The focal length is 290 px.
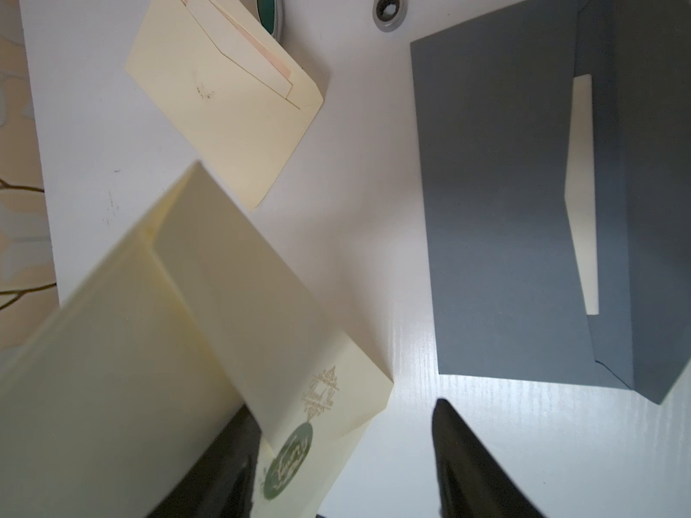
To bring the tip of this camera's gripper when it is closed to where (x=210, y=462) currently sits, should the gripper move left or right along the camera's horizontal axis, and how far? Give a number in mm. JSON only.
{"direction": "left", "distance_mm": 32}

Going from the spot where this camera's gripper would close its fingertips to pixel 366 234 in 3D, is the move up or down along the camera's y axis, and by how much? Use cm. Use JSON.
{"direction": "up", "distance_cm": 6.7}

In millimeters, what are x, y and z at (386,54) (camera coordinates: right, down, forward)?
(29, -139, 208)

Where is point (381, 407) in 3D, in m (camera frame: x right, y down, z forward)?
(0.029, 0.110, 0.233)

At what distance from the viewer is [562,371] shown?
189 millimetres

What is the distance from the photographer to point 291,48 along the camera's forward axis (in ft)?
0.772

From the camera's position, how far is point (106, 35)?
12.59 inches

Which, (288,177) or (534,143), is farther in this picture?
(288,177)

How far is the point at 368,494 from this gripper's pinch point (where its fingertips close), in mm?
211

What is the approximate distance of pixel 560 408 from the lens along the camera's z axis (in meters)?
0.192

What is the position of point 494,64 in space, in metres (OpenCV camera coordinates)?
(0.095, -0.116, 0.184)

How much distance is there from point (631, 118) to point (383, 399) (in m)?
0.231

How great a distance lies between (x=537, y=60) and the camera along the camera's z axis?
6.93 inches

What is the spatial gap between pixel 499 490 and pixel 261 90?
0.925 ft

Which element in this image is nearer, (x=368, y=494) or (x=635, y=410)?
(x=635, y=410)

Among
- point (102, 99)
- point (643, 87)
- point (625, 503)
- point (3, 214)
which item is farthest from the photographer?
point (3, 214)

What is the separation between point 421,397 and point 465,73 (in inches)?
8.57

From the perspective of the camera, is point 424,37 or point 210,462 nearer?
point 210,462

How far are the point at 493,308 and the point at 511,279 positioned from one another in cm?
2.2

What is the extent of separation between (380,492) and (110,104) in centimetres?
47.0

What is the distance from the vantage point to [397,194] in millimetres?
216

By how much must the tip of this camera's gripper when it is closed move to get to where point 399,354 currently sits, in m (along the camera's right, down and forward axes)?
(0.043, 0.020, 0.133)

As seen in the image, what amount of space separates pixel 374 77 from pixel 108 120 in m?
0.326

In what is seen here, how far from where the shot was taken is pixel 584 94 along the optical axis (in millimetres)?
169

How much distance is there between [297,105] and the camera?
23.8cm

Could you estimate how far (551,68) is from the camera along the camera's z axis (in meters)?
0.174

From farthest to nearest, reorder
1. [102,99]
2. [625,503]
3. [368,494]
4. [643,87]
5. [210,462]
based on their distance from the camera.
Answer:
[102,99] → [368,494] → [625,503] → [643,87] → [210,462]
